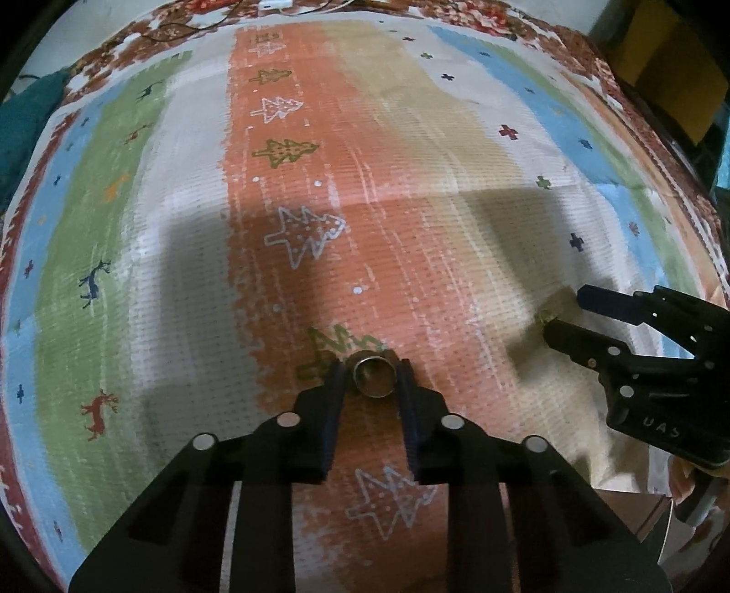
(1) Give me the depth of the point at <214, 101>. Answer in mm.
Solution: 174 mm
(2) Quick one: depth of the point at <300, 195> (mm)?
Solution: 148 mm
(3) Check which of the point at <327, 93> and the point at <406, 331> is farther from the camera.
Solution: The point at <327, 93>
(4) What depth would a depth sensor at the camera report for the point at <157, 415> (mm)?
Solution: 98 mm
